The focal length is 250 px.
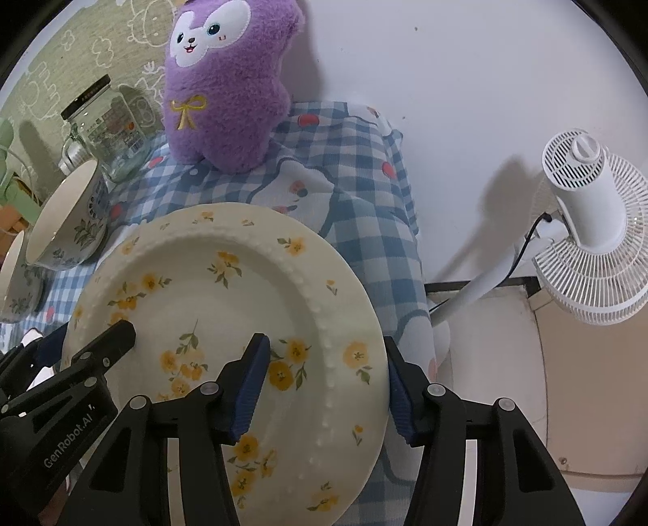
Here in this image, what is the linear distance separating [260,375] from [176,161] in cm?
23.8

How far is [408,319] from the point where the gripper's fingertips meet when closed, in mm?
49

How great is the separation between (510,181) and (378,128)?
1.084ft

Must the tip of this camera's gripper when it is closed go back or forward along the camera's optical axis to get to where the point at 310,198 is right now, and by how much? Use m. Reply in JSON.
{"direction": "forward", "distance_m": 0.044}

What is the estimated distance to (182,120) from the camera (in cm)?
15.6

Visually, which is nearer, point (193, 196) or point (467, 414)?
point (467, 414)

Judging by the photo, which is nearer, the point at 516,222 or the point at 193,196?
the point at 193,196

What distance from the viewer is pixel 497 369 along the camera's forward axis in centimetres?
76.2

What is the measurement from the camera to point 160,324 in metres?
0.131

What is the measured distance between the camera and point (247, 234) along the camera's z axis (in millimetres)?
130

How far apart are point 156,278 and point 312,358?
11.4cm

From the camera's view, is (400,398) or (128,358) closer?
(400,398)

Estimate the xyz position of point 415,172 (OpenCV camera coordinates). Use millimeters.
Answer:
(154, -175, 366)

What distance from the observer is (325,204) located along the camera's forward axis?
166mm

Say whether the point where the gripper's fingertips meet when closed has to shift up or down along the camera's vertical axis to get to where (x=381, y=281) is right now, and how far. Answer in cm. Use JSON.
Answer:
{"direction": "up", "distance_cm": 3.5}

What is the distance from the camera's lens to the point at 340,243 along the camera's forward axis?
0.515 ft

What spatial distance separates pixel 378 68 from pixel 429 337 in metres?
0.290

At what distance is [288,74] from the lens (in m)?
0.217

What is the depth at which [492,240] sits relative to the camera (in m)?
0.553

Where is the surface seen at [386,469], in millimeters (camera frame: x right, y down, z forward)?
(35, 105, 104)

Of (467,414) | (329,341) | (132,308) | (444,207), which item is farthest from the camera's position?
(444,207)

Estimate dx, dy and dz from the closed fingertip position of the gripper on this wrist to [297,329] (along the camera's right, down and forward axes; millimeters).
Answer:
(-13, -13, -14)

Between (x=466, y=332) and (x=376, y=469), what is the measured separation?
0.909m

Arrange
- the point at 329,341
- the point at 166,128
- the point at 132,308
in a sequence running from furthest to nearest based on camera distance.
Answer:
the point at 166,128, the point at 132,308, the point at 329,341

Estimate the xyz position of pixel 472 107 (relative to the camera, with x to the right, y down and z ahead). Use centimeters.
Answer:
(20.8, -23.7, 24.0)

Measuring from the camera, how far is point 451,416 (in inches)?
2.38

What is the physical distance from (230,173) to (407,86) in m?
0.238
